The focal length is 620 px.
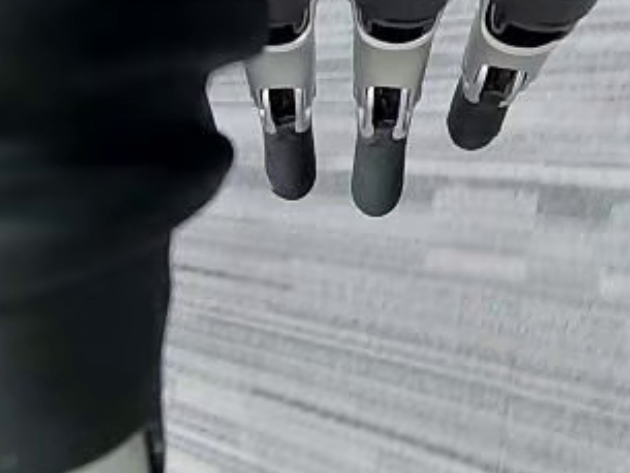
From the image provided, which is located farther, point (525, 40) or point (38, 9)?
point (525, 40)

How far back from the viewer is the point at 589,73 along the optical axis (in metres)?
0.537

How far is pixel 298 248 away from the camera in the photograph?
72.5 cm

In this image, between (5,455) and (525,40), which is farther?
(525,40)

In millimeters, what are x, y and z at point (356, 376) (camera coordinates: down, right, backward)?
(150, 44, -666)

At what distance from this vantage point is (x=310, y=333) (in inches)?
27.78

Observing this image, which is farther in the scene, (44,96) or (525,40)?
(525,40)

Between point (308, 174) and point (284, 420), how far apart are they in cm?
58.8

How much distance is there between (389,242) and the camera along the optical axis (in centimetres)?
65.2

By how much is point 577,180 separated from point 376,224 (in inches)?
8.20

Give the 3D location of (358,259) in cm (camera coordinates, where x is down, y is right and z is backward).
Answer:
(2.5, 4.7, -67.5)

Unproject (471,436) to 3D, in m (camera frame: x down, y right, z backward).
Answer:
(0.189, 0.148, -0.586)

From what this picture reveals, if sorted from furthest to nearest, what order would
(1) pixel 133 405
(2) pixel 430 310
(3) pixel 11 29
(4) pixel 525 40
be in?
(2) pixel 430 310
(4) pixel 525 40
(1) pixel 133 405
(3) pixel 11 29

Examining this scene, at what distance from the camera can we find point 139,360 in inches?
2.45

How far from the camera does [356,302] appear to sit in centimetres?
67.2

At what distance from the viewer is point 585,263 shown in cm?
53.3

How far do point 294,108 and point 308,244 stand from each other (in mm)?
574

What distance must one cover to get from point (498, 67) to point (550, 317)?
46.3 cm

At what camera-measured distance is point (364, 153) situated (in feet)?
0.566

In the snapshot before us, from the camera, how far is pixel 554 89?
0.554 meters

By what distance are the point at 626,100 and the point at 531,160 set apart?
92 millimetres

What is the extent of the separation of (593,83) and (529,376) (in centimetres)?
26.6

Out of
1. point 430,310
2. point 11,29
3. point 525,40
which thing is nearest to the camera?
point 11,29
